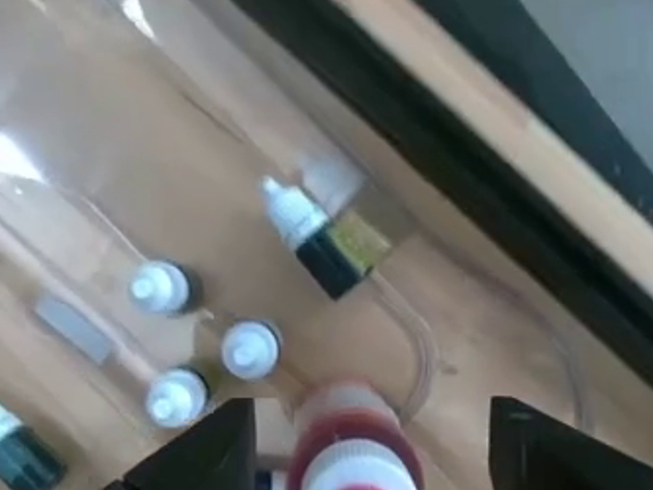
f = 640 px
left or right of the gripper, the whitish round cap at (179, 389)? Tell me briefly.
Left!
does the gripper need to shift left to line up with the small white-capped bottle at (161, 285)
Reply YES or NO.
YES
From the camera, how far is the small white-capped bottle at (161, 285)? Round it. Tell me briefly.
About 20 cm.
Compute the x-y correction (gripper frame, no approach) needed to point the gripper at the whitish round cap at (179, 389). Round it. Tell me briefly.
Shift 6 cm left and 4 cm down.
